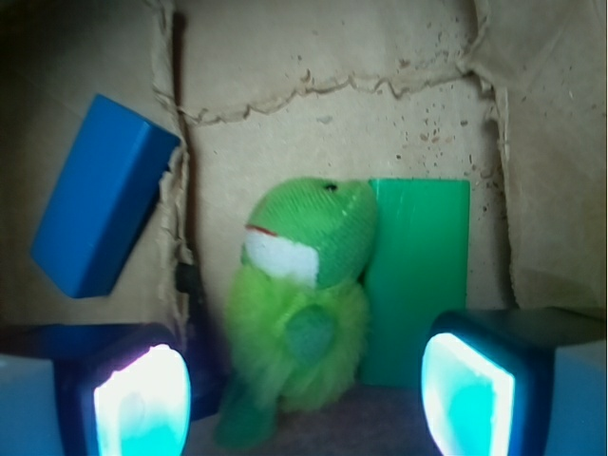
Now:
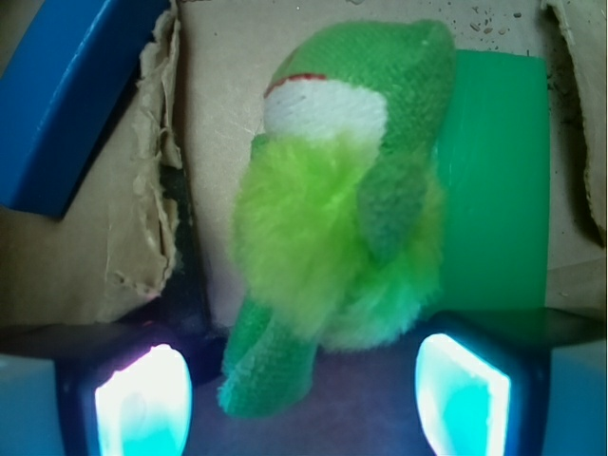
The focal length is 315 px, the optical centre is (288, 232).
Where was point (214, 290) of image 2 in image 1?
[221, 349]
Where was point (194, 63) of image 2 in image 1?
[200, 175]
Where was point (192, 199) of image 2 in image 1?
[203, 281]
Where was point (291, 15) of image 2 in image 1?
[272, 136]
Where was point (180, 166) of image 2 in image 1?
[191, 262]
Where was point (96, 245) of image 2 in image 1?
[134, 315]
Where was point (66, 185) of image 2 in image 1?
[109, 272]
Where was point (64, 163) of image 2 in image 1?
[107, 259]
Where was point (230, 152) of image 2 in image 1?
[230, 246]
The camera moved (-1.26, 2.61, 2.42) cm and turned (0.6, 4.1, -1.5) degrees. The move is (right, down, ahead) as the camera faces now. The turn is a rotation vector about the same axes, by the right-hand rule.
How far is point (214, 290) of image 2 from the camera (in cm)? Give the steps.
In image 1: (221, 349)
Lens distortion: small
Corrected for the turn = (221, 349) rotated by (-0.6, -4.1, 1.5) degrees = (194, 353)
Disparity in y = 353 - 290 = 63 px
Pixels from centre = 353 - 232 = 121 px
Depth = (focal length · move down - pixels from centre · move ahead) / disparity = (315 · 2.61 - 121 · 2.42) / 63 = (822.15 - 292.82) / 63 = 529.33 / 63 = 8.4 cm
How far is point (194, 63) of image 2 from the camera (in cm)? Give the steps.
In image 1: (200, 175)
Lens distortion: small
Corrected for the turn = (200, 175) rotated by (-0.6, -4.1, 1.5) degrees = (177, 175)
Disparity in y = 175 - 63 = 112 px
Pixels from centre = 175 - 232 = -57 px
Depth = (focal length · move down - pixels from centre · move ahead) / disparity = (315 · 2.61 - (-57) · 2.42) / 112 = (822.15 - (-137.94)) / 112 = 960.09 / 112 = 8.6 cm
